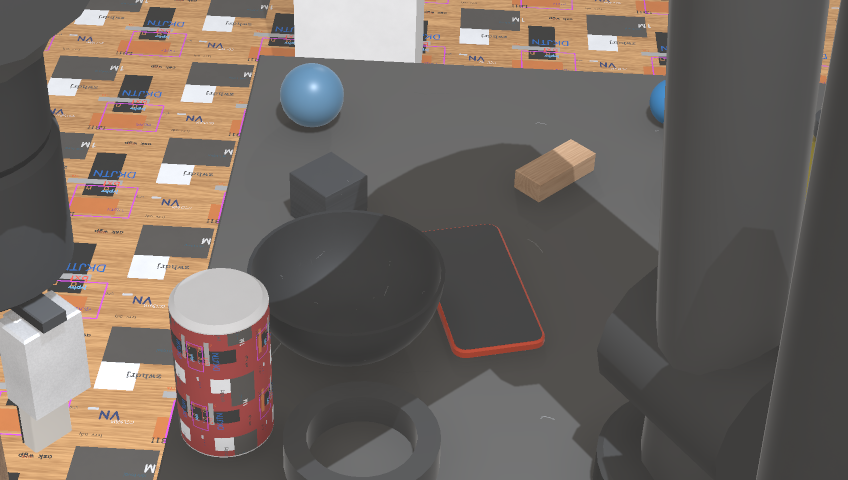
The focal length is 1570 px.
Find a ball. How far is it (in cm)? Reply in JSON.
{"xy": [311, 95], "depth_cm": 136.6}
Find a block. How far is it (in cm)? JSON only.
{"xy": [554, 170], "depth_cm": 133.2}
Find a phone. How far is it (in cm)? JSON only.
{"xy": [483, 294], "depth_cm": 121.9}
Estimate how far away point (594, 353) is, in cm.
118.2
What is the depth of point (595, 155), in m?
1.356
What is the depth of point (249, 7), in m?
3.330
